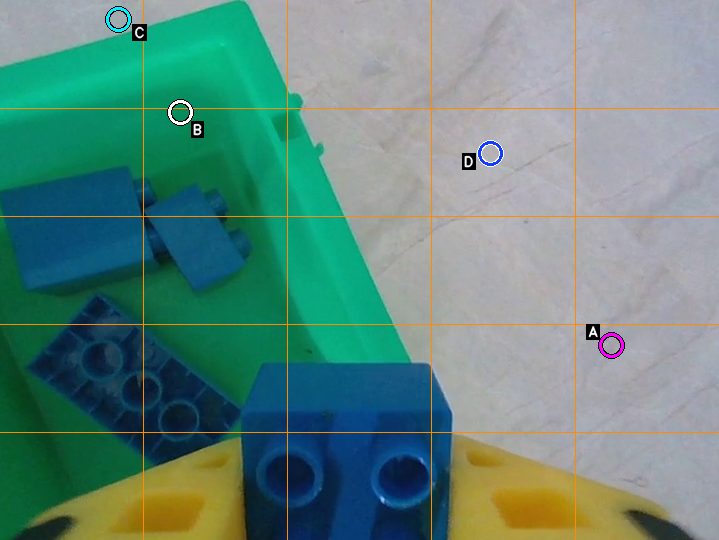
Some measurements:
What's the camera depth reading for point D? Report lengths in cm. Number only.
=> 22.9
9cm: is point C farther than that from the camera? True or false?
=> true
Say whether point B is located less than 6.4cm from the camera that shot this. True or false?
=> false
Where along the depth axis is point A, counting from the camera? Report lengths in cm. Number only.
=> 23.8
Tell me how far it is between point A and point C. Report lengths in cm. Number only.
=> 26.0
